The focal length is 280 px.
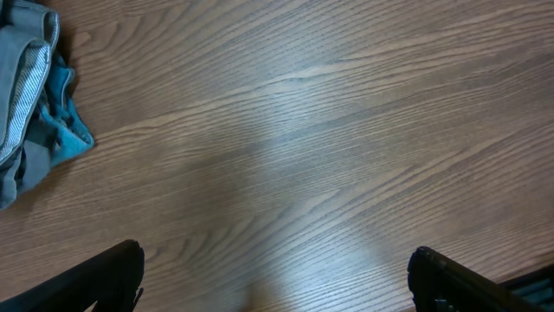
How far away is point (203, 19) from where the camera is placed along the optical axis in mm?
348

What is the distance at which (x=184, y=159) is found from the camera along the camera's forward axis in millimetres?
359

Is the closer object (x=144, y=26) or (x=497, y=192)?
(x=144, y=26)

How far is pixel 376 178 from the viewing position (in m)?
0.378

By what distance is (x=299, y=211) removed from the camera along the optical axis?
0.374 m

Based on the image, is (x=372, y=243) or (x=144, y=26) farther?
(x=372, y=243)

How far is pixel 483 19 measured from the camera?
370mm

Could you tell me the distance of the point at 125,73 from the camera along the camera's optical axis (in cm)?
34.7

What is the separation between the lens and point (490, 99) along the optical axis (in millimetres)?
379

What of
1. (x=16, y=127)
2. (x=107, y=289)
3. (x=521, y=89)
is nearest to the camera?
(x=107, y=289)

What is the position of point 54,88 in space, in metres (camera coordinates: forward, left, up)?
(0.313, 0.251, 0.077)

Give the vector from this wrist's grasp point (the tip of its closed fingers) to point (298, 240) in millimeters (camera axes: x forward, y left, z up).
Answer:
(282, -28, -78)

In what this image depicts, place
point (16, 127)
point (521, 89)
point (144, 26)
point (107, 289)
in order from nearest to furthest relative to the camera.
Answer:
1. point (107, 289)
2. point (16, 127)
3. point (144, 26)
4. point (521, 89)

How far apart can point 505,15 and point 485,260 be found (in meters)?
0.338

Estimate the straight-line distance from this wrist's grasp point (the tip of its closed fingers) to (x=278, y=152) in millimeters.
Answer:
274

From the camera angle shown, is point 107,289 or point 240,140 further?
point 240,140

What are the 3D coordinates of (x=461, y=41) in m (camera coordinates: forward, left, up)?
(0.371, -0.245, 0.154)

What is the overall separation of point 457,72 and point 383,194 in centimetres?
19.1

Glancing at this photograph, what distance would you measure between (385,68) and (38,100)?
40.2 cm

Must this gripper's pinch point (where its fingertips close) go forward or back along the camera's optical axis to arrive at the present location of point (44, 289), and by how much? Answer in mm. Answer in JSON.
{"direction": "back", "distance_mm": 35}

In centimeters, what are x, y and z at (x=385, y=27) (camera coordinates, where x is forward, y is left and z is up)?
(36.3, -14.0, 16.8)

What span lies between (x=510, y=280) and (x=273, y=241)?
347 mm

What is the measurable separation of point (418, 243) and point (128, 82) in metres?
0.438

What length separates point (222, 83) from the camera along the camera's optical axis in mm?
355

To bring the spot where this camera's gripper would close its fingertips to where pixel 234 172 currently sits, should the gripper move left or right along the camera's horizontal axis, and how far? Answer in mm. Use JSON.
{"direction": "left", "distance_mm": 56}

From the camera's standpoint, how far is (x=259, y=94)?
35.9cm

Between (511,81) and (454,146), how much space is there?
117 millimetres
